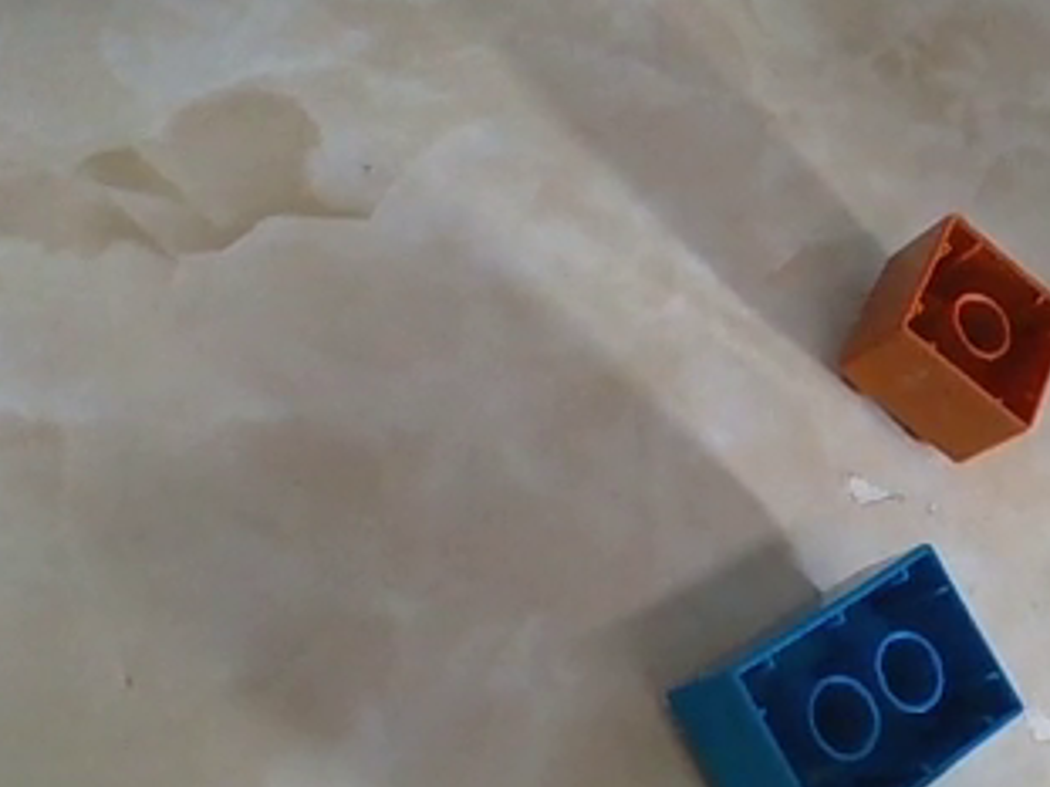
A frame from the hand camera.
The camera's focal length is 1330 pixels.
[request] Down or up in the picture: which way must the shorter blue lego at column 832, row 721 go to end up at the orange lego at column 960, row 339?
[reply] up
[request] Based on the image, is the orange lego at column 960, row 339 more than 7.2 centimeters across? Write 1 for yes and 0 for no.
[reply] 0
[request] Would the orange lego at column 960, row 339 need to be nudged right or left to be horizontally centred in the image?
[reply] left
